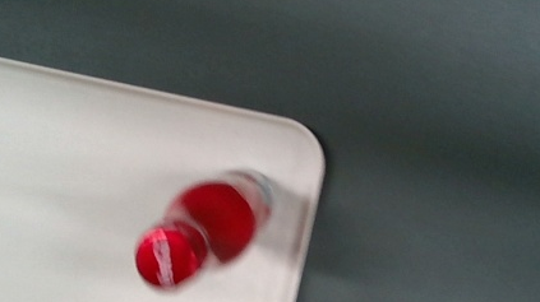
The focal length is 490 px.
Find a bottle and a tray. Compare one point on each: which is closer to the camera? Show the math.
Bottle: pixel (213, 221), depth ≈ 27.5 cm
Tray: pixel (19, 176), depth ≈ 39.5 cm
Comparison: 27.5 < 39.5
Answer: bottle
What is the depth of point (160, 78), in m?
0.387
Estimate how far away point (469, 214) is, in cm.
37.6
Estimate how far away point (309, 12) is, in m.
0.379
